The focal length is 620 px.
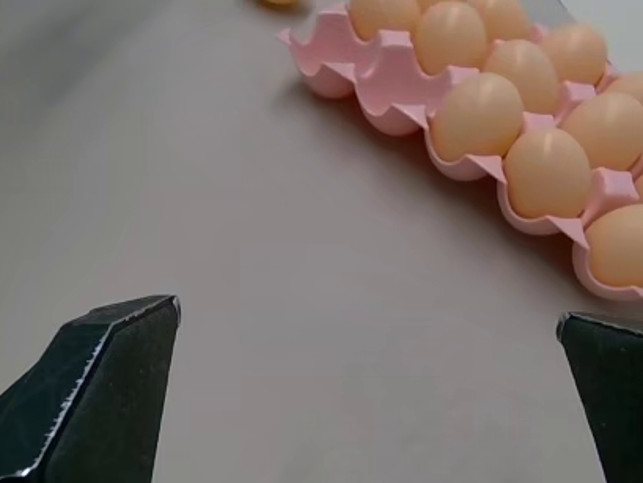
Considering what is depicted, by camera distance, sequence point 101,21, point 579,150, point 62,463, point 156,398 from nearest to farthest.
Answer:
1. point 62,463
2. point 156,398
3. point 579,150
4. point 101,21

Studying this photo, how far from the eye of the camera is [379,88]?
0.334 metres

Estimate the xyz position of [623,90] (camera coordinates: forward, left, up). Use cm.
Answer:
(32.4, -15.6, 7.8)

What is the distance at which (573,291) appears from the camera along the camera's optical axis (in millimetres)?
279

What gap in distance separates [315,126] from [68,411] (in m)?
0.279

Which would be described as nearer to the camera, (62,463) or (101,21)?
(62,463)

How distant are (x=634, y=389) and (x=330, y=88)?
0.896 feet

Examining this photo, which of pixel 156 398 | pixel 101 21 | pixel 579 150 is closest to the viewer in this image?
pixel 156 398

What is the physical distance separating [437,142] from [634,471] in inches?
8.98

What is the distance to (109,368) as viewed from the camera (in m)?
0.070

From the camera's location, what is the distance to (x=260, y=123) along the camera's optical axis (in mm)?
323

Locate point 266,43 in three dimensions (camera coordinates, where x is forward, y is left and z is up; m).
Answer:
(0.376, 0.032, 0.117)

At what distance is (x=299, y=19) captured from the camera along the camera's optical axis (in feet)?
1.309

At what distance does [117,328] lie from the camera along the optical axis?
7.6 centimetres

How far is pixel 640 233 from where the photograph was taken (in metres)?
0.252

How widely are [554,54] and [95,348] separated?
33.0cm

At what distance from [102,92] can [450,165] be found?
0.587 ft

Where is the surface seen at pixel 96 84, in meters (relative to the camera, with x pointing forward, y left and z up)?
(0.328, 0.116, 0.081)

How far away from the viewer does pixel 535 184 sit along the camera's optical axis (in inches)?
10.64

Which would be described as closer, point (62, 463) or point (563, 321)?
point (62, 463)

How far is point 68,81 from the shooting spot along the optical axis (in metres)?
0.326

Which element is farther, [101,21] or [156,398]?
[101,21]
